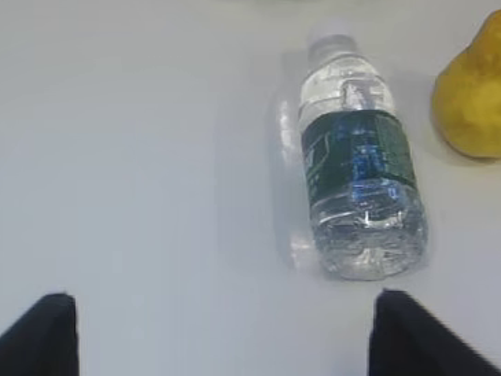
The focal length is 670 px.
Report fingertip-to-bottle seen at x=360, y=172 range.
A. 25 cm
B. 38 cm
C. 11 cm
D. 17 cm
A.
